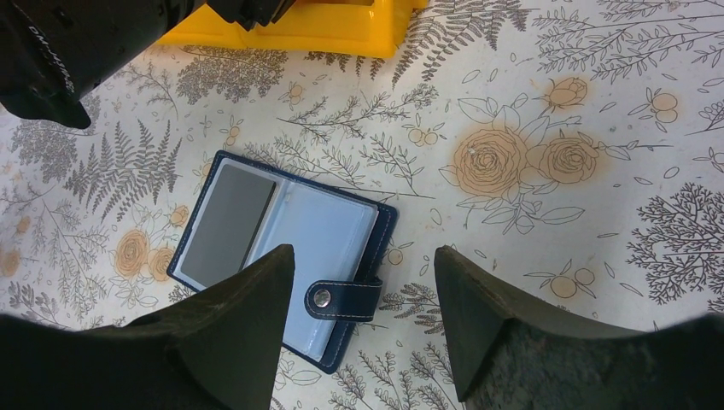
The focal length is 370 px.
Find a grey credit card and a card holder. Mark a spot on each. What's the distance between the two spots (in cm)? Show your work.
Grey credit card: pixel (242, 191), depth ≈ 26.3 cm
Card holder: pixel (335, 225), depth ≈ 22.8 cm
Offset in the image plane ≈ 7.3 cm
Depth offset = 26.3 - 22.8 = 3.5 cm
Distance = √(offset in the image plane² + depth offset²) = √(7.3² + 3.5²) = 8.1 cm
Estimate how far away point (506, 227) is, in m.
0.200
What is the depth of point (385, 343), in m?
0.210
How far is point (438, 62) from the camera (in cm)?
24.0
